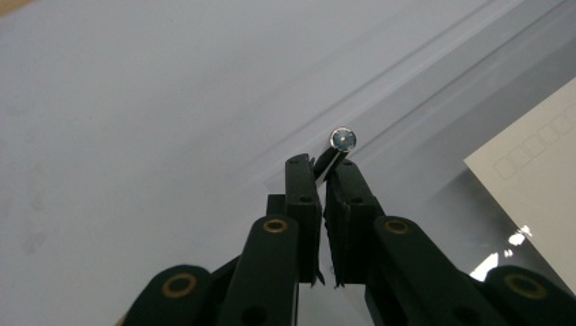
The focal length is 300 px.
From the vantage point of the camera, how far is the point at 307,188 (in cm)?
8.8

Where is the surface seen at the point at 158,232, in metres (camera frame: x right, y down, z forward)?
(-0.071, 0.038, 0.160)

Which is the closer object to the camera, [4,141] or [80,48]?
[4,141]

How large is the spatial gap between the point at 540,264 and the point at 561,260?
1.0 centimetres

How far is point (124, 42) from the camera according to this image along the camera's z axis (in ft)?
0.685

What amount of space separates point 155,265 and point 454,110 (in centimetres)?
19.5

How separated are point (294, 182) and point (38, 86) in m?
0.209

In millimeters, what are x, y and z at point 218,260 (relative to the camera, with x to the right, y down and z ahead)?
(-37, 51, 154)

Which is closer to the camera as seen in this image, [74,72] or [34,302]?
[34,302]

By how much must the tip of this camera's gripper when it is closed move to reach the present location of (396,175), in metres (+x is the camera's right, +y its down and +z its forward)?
(0.051, 0.000, 0.054)

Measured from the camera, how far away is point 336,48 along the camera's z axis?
20.1cm

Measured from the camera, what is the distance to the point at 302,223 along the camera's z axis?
79 mm

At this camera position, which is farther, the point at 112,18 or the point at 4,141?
the point at 112,18

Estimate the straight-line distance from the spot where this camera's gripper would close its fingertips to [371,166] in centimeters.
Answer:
6.8

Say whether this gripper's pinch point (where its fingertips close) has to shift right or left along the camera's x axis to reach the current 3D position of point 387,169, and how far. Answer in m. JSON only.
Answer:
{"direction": "right", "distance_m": 0.047}

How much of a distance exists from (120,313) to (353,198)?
137mm

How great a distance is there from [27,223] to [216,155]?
111mm

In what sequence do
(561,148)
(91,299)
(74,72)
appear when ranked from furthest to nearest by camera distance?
(74,72)
(561,148)
(91,299)

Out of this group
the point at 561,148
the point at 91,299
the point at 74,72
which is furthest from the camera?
the point at 74,72

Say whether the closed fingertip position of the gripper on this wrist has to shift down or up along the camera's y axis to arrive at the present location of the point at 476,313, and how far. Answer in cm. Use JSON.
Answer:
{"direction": "down", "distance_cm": 1.7}

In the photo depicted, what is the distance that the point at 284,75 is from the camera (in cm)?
19.4

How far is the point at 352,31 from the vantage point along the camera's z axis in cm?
20.6

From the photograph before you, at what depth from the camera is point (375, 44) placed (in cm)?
20.1

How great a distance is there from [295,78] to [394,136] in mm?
73

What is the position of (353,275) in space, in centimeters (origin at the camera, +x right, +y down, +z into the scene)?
(1.8, 3.1, 8.1)

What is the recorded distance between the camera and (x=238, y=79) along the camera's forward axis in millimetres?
194

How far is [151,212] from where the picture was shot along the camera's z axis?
0.164 meters
